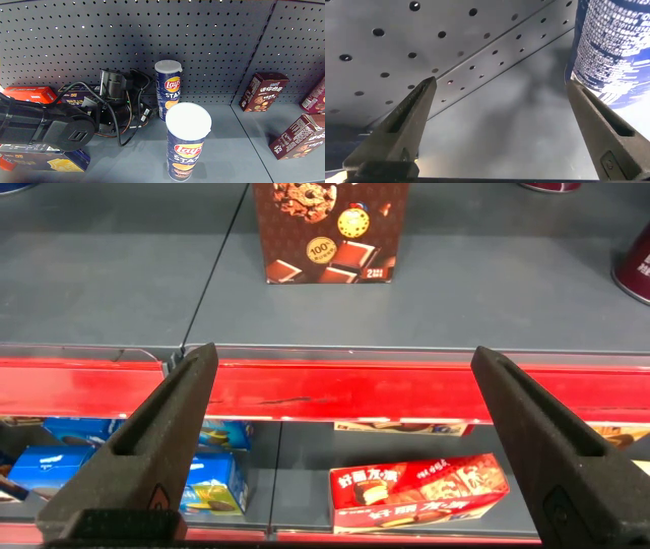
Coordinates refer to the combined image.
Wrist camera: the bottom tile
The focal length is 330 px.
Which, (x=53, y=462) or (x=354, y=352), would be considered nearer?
(x=354, y=352)

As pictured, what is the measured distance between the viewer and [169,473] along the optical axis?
0.082 meters

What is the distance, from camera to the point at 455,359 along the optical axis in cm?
20.4

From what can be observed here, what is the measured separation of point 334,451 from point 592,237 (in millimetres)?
473

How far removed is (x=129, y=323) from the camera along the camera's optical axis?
8.79 inches

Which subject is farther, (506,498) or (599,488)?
(506,498)

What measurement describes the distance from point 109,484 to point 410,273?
0.235 meters

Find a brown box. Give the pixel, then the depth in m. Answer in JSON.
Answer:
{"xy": [330, 229], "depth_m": 0.215}

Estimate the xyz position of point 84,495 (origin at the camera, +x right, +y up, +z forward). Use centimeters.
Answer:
(-4.7, -2.5, 6.4)

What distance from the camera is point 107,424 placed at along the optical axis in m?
0.493

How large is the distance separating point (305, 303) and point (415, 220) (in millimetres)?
144

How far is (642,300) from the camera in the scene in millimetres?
230

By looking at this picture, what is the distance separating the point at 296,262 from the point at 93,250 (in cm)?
18.3

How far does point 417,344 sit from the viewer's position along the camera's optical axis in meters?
0.206

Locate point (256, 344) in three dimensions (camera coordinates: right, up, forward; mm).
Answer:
(-42, 13, 206)

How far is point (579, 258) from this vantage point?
0.262 metres

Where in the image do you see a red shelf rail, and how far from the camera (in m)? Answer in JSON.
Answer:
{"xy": [325, 376], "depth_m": 0.209}

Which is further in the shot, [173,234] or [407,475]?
[407,475]

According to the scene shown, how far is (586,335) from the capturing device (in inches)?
8.30
